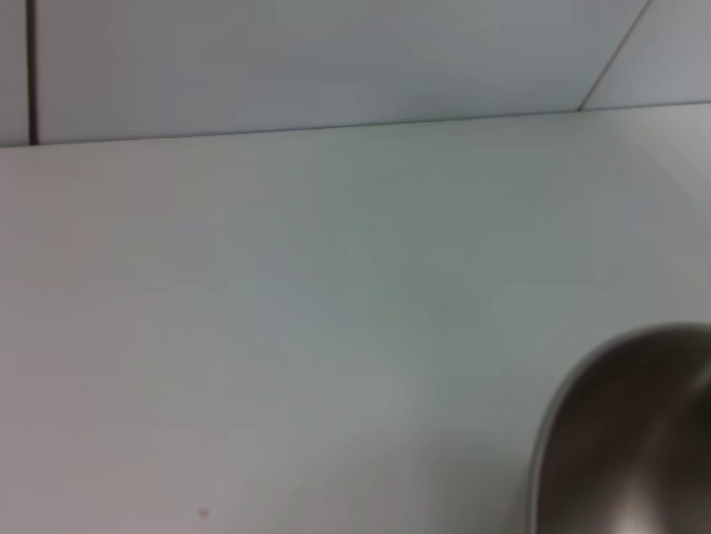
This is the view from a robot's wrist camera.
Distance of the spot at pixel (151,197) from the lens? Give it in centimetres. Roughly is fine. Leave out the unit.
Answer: 34
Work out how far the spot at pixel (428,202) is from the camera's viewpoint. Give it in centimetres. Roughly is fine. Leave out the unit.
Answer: 41
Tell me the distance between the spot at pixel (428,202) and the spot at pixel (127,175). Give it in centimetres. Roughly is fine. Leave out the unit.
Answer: 17
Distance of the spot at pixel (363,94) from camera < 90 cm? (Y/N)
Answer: Y
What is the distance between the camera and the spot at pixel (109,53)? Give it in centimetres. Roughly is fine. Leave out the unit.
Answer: 33
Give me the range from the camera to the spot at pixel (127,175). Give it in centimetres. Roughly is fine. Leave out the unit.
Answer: 35
